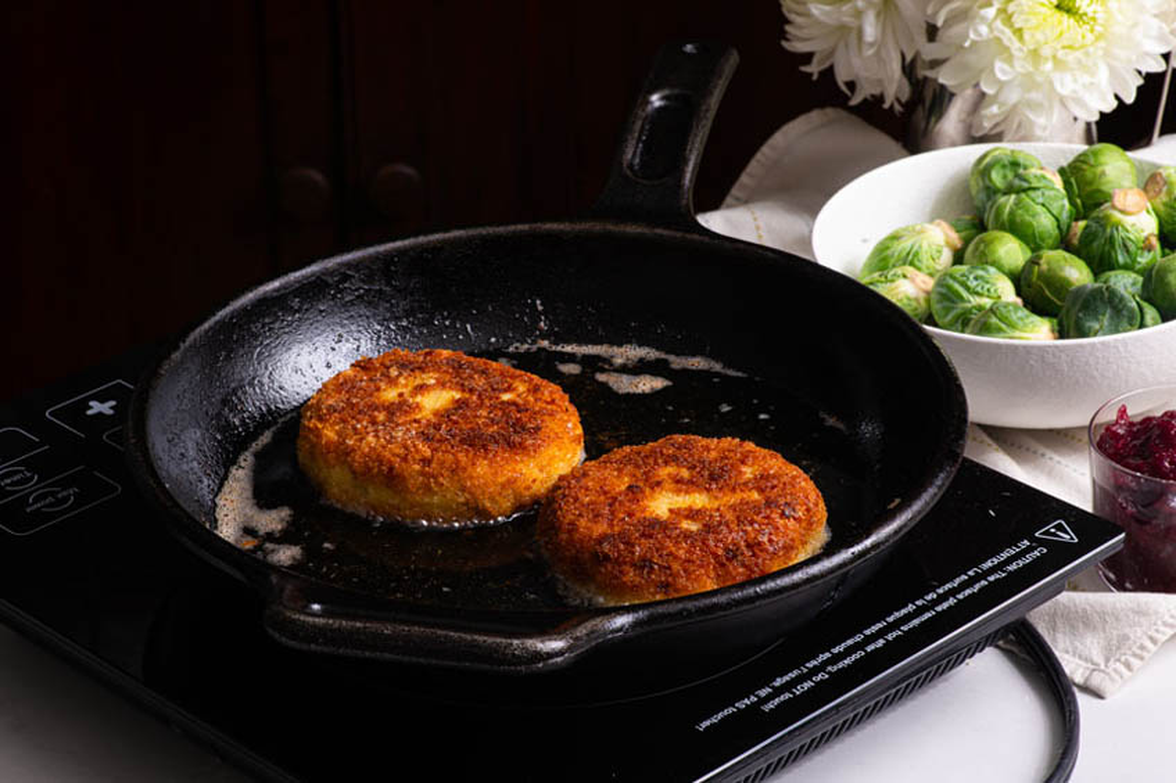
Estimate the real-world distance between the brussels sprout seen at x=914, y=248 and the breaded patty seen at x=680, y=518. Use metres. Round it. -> 0.22
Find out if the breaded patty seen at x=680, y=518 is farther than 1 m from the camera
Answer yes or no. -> No.
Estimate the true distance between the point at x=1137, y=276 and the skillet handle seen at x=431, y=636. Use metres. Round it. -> 0.36
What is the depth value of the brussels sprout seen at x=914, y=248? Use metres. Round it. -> 0.82
